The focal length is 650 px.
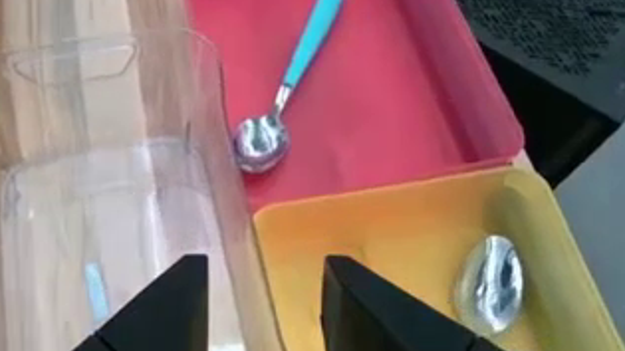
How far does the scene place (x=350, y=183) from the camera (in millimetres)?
472

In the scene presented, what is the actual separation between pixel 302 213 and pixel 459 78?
0.575 ft

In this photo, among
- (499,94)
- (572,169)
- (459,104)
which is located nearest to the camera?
(499,94)

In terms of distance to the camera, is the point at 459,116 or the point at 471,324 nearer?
the point at 471,324

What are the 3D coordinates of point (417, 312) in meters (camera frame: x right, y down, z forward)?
(0.013, 0.018, 0.086)

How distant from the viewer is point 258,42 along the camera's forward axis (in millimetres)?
519

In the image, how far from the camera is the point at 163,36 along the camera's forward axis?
1.673 ft

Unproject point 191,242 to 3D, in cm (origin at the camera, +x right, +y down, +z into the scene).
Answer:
(-8.3, 4.6, 43.3)

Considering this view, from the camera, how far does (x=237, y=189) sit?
458 millimetres

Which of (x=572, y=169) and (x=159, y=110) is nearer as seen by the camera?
(x=159, y=110)

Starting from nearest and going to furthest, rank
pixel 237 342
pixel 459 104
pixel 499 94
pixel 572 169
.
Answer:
pixel 237 342, pixel 499 94, pixel 459 104, pixel 572 169

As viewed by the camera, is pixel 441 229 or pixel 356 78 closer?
pixel 441 229

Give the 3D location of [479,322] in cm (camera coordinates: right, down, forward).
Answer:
(10.3, 9.4, 43.4)

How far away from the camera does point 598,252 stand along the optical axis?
1.489 metres

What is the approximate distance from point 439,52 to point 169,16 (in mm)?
215

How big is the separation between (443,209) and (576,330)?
4.08 inches

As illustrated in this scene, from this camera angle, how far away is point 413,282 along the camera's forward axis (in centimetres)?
44.4

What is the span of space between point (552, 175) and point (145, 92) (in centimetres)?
70.1

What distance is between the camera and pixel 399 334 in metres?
0.079

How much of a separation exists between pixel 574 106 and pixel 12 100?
0.703 metres

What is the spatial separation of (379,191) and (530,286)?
0.406 feet

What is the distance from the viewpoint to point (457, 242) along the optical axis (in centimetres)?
46.0

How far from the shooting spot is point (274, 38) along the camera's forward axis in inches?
20.63
